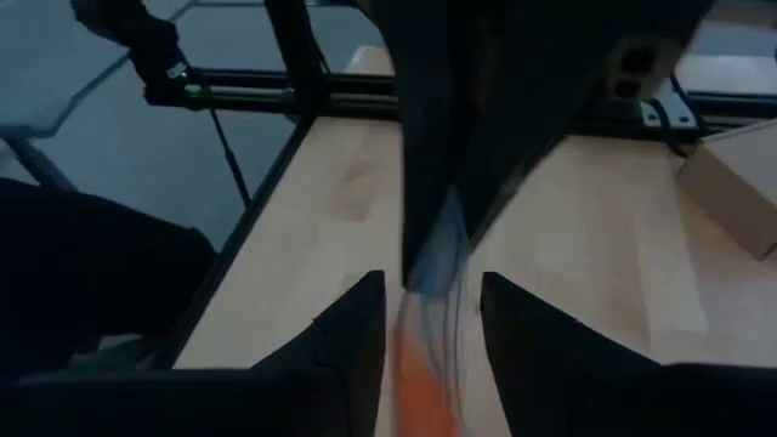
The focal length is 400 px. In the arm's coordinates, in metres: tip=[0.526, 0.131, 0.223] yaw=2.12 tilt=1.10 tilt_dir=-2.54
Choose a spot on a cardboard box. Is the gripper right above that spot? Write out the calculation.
Cardboard box: at (726, 177)
Spot straight below the gripper: (430, 286)
Gap right in the image ≈ 0.265 m
Gap up in the image ≈ 0.199 m
Image right, in the arm's axes = (cos(yaw), sin(yaw)) = (cos(2.12), sin(2.12)) = (-0.522, 0.853)
Image up, in the arm's axes = (-sin(yaw), cos(yaw)) = (-0.853, -0.522)
Move = gap right · image right + gap up · image up = 0.265 · (-0.522, 0.853) + 0.199 · (-0.853, -0.522) = (-0.308, 0.122) m
New position = tip + move = (0.526, 0.131) + (-0.308, 0.122) = (0.218, 0.253) m
Length of the move = √((-0.308)² + 0.122²) = 0.331 m
Lined up (within 0.02 m)? 0.331 ≥ 0.02, so no
